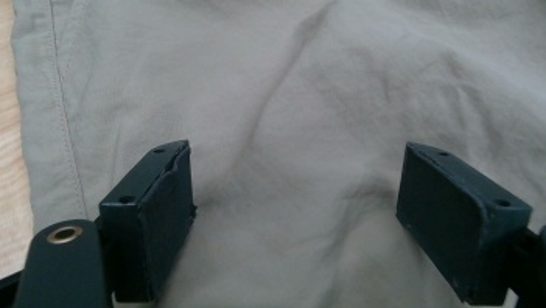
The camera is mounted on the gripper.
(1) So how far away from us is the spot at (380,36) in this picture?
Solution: 12.5 centimetres.
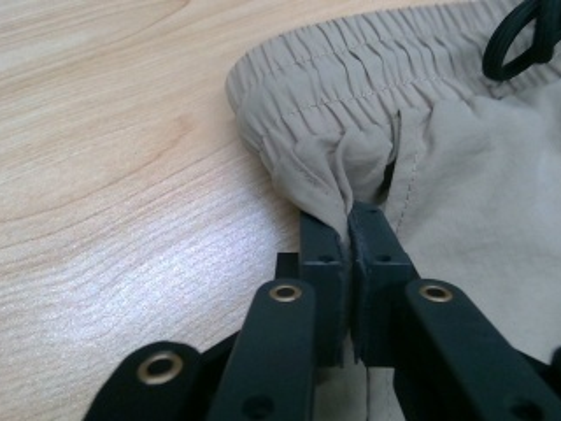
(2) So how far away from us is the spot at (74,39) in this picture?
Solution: 15.7 centimetres.
